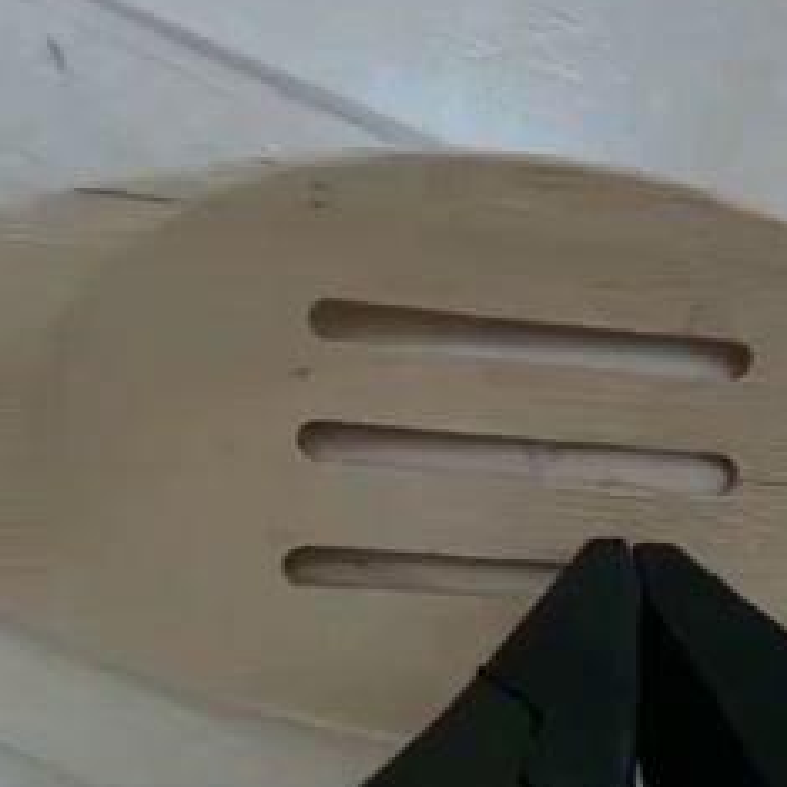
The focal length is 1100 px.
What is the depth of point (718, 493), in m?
0.11
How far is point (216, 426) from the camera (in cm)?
10.5
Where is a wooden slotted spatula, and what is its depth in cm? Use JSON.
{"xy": [236, 426], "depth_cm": 10.6}
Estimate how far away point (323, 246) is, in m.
0.11
